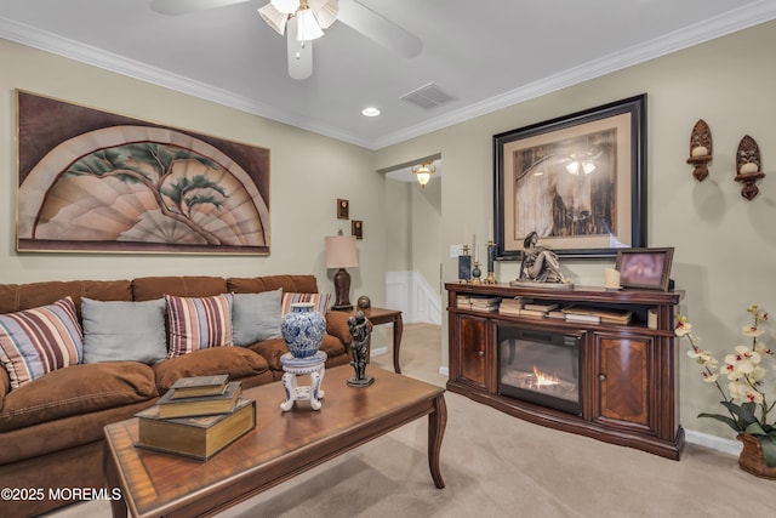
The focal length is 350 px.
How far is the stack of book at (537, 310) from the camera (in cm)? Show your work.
Edges: (522, 308), (557, 309)
Physical size ≈ 24.7 cm
Size in pixels = √((557 - 522)² + (309 - 308)²) = 35 px
Depth = focal length · physical size / size in pixels = 350 · 24.7 / 35 = 247.0 cm
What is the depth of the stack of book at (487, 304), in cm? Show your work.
Edges: (470, 301), (500, 302)
Physical size ≈ 24.0 cm
Size in pixels = √((500 - 470)² + (302 - 301)²) = 30 px
Depth = focal length · physical size / size in pixels = 350 · 24.0 / 30 = 280.0 cm
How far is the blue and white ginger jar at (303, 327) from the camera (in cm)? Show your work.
Edges: (303, 303), (303, 358)
Physical size ≈ 23.0 cm
Size in pixels = 358 - 303 = 55 px
Depth = focal length · physical size / size in pixels = 350 · 23.0 / 55 = 146.4 cm
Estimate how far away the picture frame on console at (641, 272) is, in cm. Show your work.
Edges: (615, 267), (671, 267)
Physical size ≈ 35.4 cm
Size in pixels = 671 - 615 = 56 px
Depth = focal length · physical size / size in pixels = 350 · 35.4 / 56 = 221.2 cm
